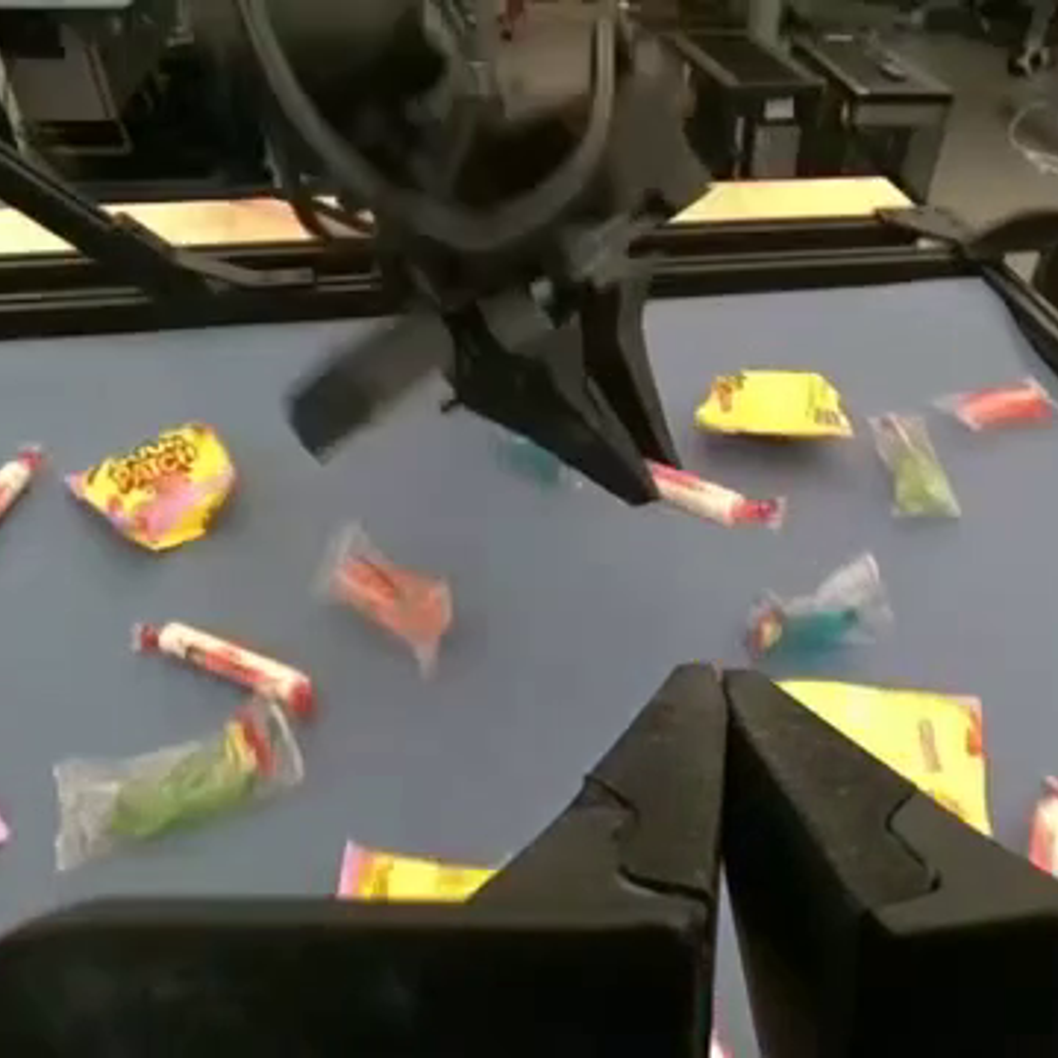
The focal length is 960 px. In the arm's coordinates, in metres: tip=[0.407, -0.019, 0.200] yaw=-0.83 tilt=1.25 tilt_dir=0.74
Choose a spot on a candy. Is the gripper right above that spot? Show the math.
Candy: pixel (174, 642)
Spot straight below the gripper: below the image
Offset right in the image ~ -0.189 m
Offset up in the image ~ 0.186 m
Image right, in the arm's axes = (cos(yaw), sin(yaw)) = (cos(-0.83), sin(-0.83)) = (0.675, -0.738)
Image up, in the arm's axes = (-sin(yaw), cos(yaw)) = (0.738, 0.675)
Move = offset right * image right + offset up * image up = -0.189 * (0.675, -0.738) + 0.186 * (0.738, 0.675) = (0.010, 0.265) m
Target = tip + move = (0.407, -0.019) + (0.010, 0.265) = (0.417, 0.246) m
Length of the move = sqrt(0.010**2 + 0.265**2) = 0.265 m
Lined up (within 0.02 m)? 0.265 >= 0.02, so no
